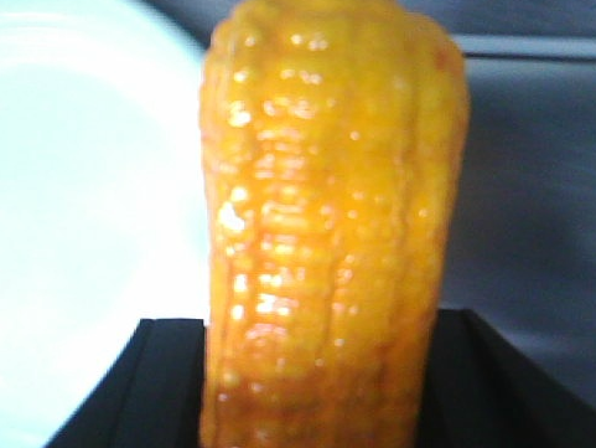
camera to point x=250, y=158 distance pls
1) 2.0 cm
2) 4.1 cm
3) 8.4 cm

3)

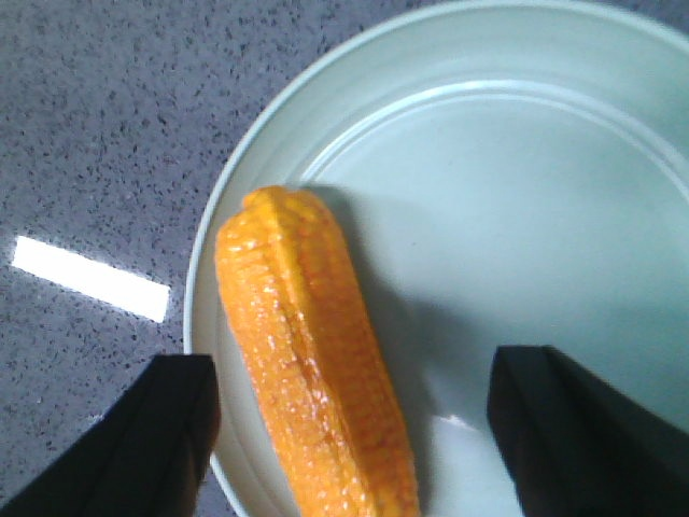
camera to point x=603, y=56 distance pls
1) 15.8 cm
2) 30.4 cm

1)

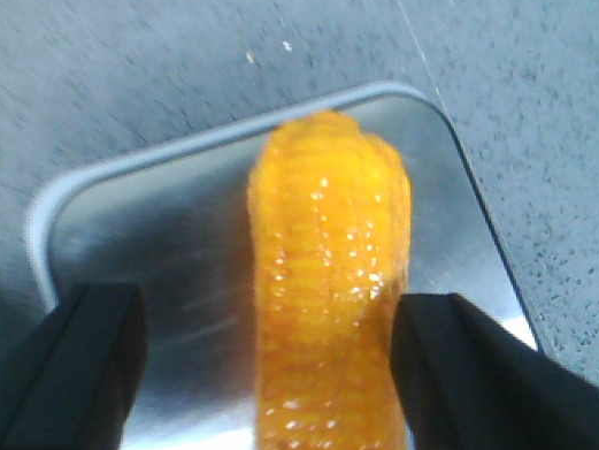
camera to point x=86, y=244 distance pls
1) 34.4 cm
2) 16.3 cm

2)

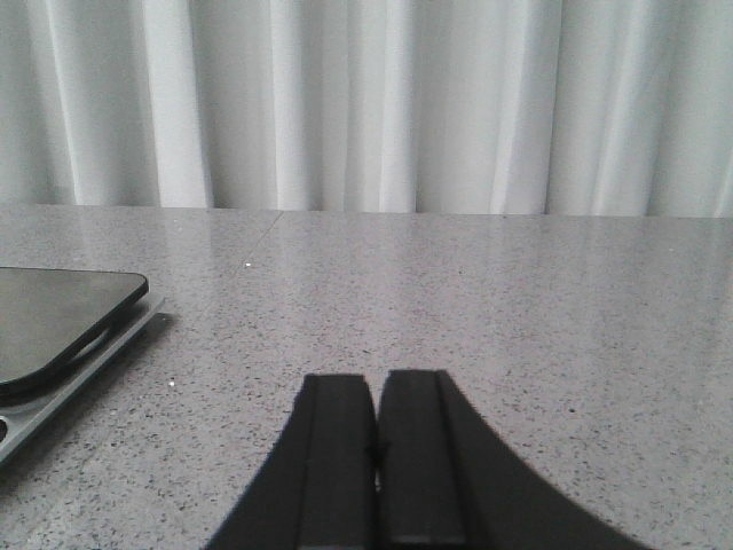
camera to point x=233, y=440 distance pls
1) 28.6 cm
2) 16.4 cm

1)

